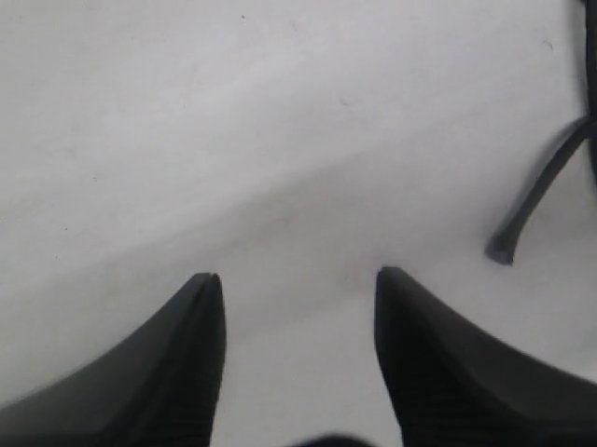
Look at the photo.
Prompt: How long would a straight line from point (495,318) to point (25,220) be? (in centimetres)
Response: I'd say 28.8 centimetres.

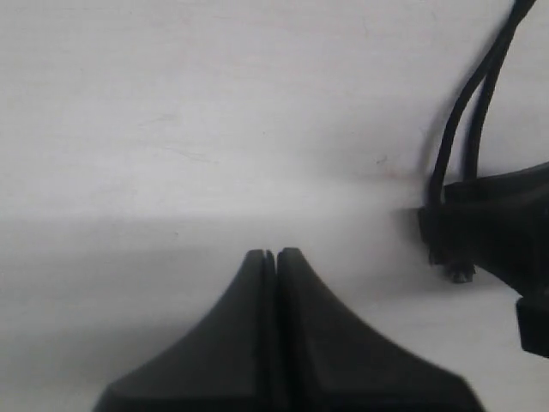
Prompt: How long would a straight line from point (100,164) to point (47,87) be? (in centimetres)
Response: I'd say 4.8 centimetres.

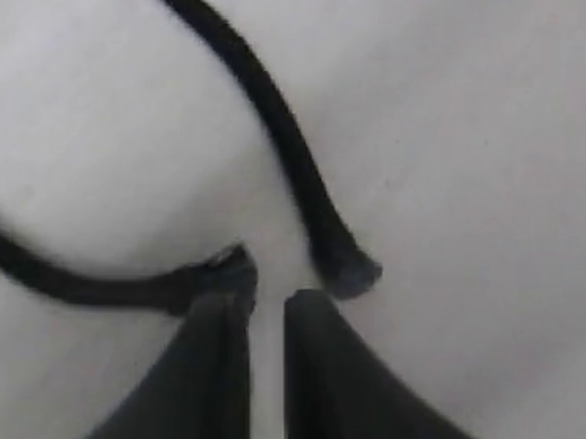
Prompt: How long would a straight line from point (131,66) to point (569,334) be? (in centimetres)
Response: I'd say 13.0 centimetres.

